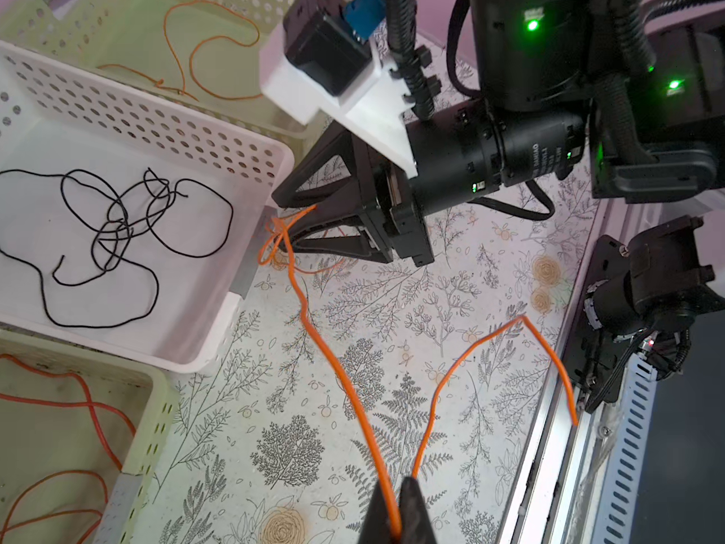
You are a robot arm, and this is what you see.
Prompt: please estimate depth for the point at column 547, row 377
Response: Its depth is about 0.409 metres.

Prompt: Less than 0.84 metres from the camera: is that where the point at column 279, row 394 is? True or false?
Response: true

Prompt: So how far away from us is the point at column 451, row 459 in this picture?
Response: 0.367 metres from the camera.

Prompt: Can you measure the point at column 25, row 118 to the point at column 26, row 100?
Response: That's roughly 0.017 metres.

